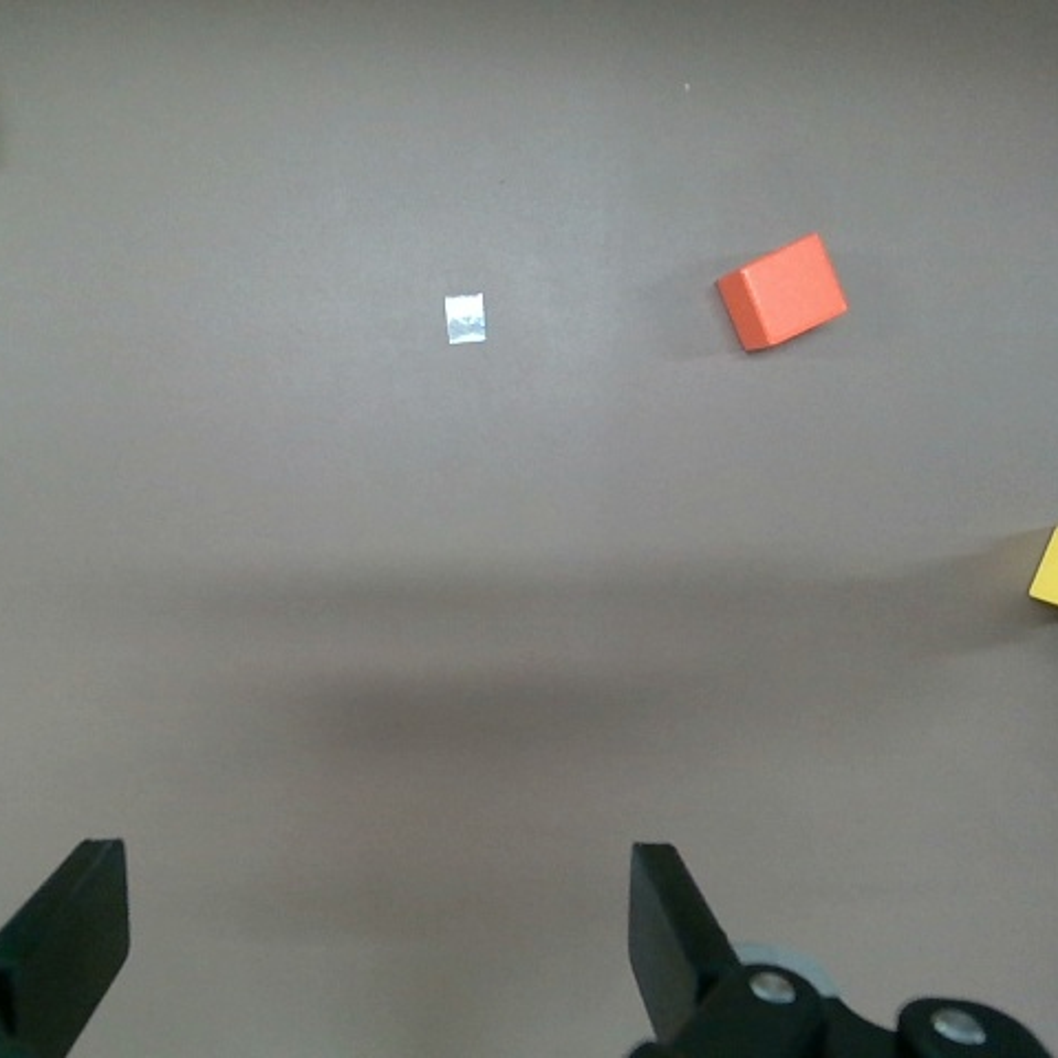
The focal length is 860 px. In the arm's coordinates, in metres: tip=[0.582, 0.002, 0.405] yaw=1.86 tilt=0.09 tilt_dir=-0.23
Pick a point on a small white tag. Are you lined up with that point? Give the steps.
Small white tag: pixel (468, 318)
Spot straight below the gripper: (447, 527)
Offset right in the image ≈ 0.015 m
Offset up in the image ≈ 0.136 m
Image right, in the arm's axes = (cos(yaw), sin(yaw)) = (cos(1.86), sin(1.86)) = (-0.285, 0.958)
Image up, in the arm's axes = (-sin(yaw), cos(yaw)) = (-0.958, -0.285)
Move = offset right × image right + offset up × image up = 0.015 × (-0.285, 0.958) + 0.136 × (-0.958, -0.285) = (-0.135, -0.024) m
Target = tip + move = (0.582, 0.002) + (-0.135, -0.024) = (0.447, -0.022) m
Distance to move = √((-0.135)² + (-0.024)²) = 0.137 m
Lined up (within 0.02 m)? 0.137 ≥ 0.02, so no
